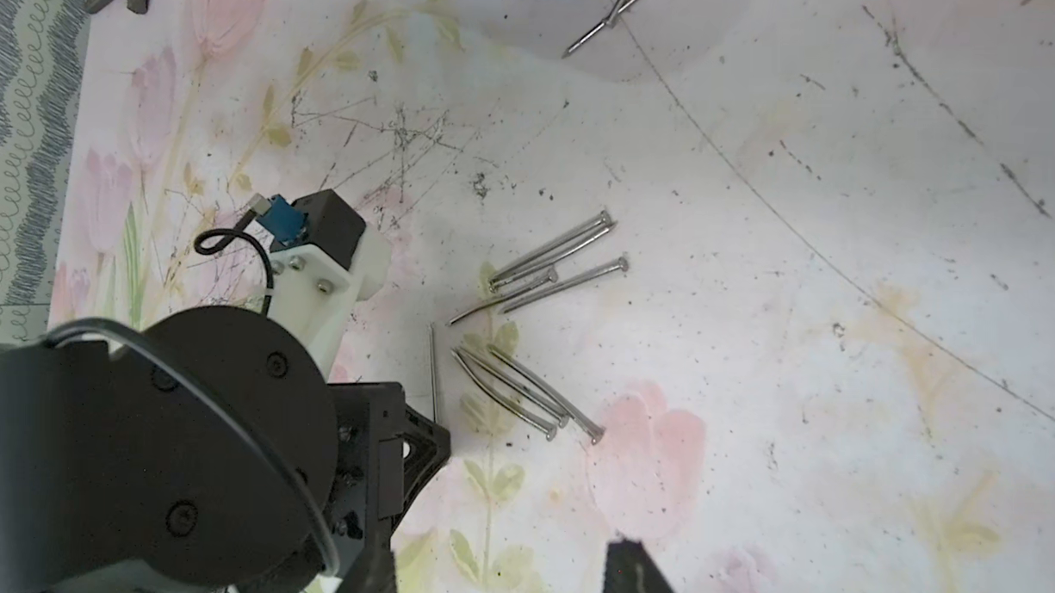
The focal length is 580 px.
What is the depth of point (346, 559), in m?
0.219
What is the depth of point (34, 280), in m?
0.656
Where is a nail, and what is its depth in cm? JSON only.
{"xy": [613, 268], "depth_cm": 27.3}
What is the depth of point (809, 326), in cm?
22.8
